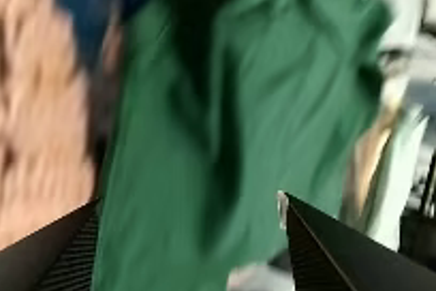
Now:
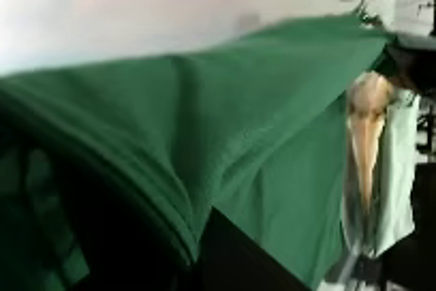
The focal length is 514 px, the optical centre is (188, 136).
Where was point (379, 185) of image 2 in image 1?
[374, 196]
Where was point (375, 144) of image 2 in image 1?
[377, 153]
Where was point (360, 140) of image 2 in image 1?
[364, 144]
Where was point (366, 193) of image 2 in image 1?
[360, 201]
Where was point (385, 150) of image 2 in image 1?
[386, 162]
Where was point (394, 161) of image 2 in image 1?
[392, 174]
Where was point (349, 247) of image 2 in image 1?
hidden
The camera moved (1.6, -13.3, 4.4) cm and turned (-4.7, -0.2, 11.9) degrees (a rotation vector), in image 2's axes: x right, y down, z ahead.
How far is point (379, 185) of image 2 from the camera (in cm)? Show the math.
Same point in image 1: (374, 196)
Lens distortion: small
Corrected for the turn = (374, 196) rotated by (4.7, 0.2, -11.9) degrees = (379, 114)
Shift in y = 114 - 185 = -71 px
Pixels from centre = 114 - 136 = -22 px
Depth = (focal length * move down - pixels from centre * move ahead) / shift = (514 * (-13.3) - (-22) * 4.4) / (-71) = (-6836.2 - (-96.8)) / (-71) = -6739.4 / (-71) = 94.9 cm
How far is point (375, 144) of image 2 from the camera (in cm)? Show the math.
Same point in image 1: (377, 153)
Lens distortion: small
Corrected for the turn = (377, 153) rotated by (4.7, 0.2, -11.9) degrees = (375, 71)
Shift in y = 71 - 144 = -73 px
Pixels from centre = 71 - 136 = -65 px
Depth = (focal length * move down - pixels from centre * move ahead) / shift = (514 * (-13.3) - (-65) * 4.4) / (-73) = (-6836.2 - (-286)) / (-73) = -6550.2 / (-73) = 89.7 cm
